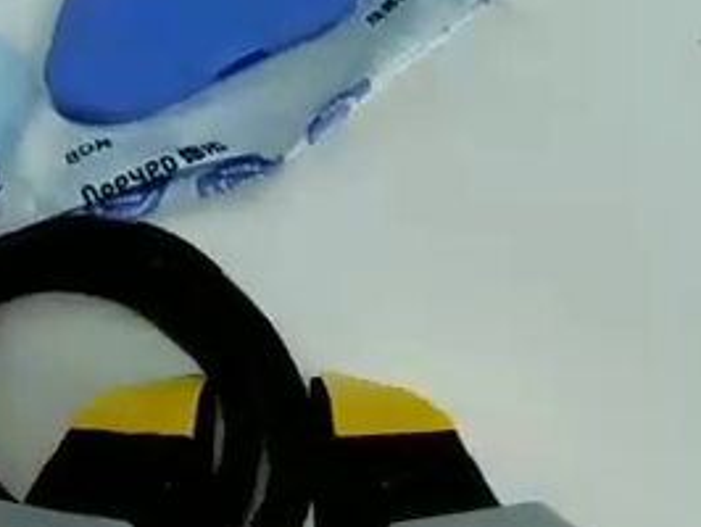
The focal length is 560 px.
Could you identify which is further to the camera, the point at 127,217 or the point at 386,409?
the point at 127,217

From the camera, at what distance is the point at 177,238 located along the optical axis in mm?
134

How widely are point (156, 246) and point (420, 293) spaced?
2.66 inches

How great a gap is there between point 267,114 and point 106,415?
3.81 inches

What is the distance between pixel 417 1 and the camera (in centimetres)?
16.4

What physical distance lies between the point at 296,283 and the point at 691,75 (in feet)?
0.580

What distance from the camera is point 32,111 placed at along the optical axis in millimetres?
145

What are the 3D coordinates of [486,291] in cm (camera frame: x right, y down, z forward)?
(3.6, 0.8, 14.7)

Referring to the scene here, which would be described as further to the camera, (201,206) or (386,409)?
(201,206)

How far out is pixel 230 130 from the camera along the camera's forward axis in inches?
5.88

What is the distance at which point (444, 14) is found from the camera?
0.162m

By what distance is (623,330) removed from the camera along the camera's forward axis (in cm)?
14.6

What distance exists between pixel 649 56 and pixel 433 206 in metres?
0.119

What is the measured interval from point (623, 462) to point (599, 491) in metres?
0.010

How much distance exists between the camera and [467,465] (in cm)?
8.4

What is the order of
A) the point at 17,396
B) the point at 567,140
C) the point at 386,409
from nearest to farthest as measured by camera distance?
the point at 386,409, the point at 17,396, the point at 567,140

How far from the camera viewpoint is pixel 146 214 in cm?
14.0

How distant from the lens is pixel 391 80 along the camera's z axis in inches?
6.61

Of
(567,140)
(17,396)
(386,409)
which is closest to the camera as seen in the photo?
(386,409)

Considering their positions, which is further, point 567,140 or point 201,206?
point 567,140

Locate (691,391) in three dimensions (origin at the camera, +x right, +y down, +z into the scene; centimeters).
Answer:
(10.2, 4.4, 14.1)

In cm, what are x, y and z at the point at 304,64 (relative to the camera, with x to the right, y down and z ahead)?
(-1.3, -5.9, 15.9)

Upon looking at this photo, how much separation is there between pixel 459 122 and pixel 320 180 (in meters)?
0.048
